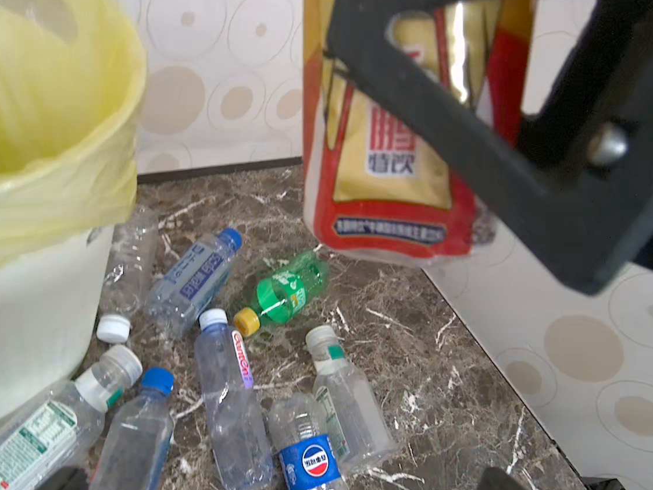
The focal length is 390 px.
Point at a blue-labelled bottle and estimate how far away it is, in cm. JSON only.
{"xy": [193, 280], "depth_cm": 45.2}
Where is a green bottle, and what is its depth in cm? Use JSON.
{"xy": [282, 293], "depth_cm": 49.6}
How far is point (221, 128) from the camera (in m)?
0.648
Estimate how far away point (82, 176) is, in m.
0.182
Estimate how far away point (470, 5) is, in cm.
8.4
